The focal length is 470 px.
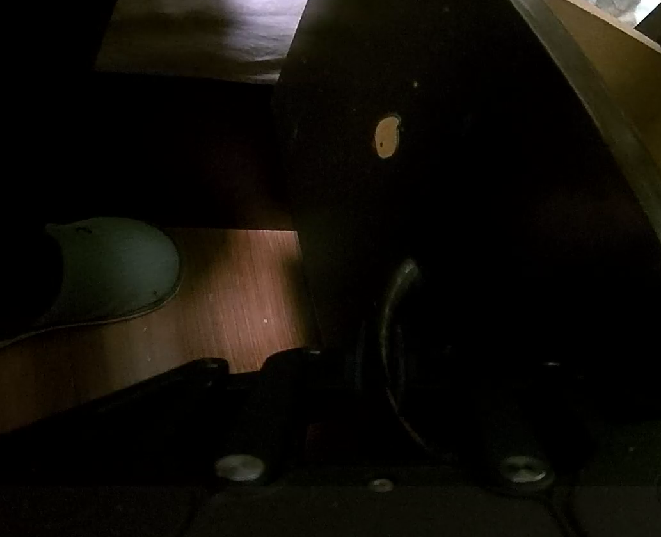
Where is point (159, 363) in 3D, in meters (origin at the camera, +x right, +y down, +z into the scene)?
(-0.161, 0.091, 0.421)

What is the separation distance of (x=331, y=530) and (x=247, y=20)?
0.318 metres

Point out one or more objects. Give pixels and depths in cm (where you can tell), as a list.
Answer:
- curved metal handle (395, 299)
- grey slipper (104, 273): 39.9 cm

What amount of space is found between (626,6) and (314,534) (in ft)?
1.614

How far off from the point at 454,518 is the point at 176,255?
0.451m

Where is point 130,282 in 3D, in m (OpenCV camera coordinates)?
(-0.187, 0.017, 0.415)

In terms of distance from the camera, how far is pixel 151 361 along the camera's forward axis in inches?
16.46

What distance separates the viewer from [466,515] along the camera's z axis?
4.7cm

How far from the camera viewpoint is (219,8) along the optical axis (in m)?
0.277

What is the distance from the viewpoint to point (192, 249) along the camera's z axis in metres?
0.485

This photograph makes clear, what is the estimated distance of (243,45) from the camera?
1.011 ft

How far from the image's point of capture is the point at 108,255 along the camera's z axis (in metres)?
0.405

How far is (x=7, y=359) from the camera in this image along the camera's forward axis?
35.8 centimetres

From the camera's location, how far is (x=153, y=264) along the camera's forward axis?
0.434 meters
